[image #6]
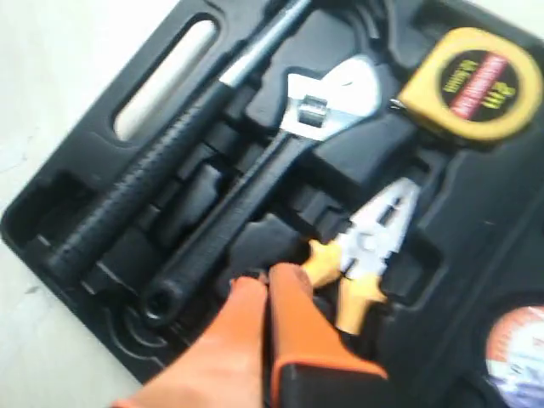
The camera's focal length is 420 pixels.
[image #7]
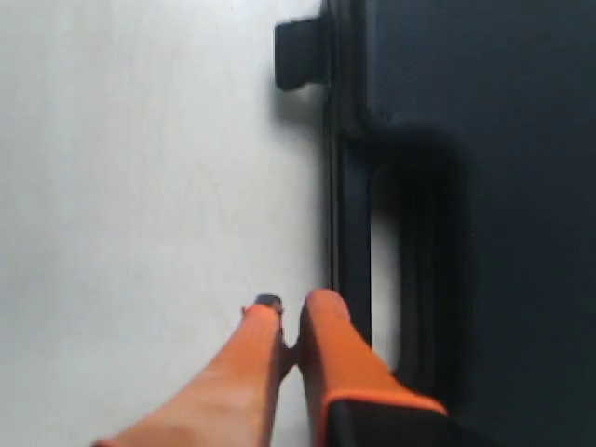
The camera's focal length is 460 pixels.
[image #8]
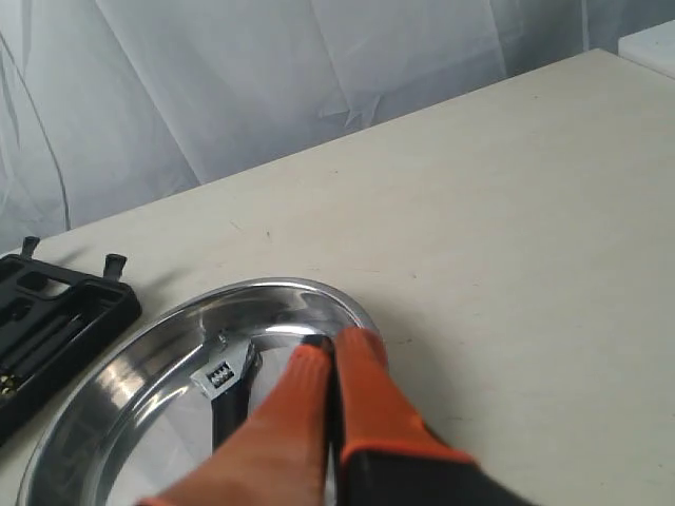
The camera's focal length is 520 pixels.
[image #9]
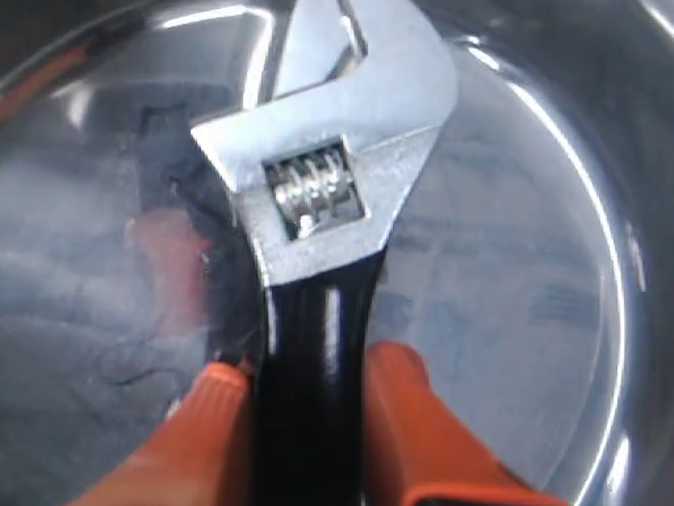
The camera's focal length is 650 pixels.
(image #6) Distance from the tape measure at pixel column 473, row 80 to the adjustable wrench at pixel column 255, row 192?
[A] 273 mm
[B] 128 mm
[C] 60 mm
B
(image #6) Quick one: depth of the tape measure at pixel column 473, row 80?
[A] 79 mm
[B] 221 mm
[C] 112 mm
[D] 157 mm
B
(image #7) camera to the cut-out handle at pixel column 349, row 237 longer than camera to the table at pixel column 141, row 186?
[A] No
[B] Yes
A
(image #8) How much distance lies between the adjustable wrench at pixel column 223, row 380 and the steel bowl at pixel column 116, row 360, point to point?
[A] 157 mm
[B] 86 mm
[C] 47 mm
B
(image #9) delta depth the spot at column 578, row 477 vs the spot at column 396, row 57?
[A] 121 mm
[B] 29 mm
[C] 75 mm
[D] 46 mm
C
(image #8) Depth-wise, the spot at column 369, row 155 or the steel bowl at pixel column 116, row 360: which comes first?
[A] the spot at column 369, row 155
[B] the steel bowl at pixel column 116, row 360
B
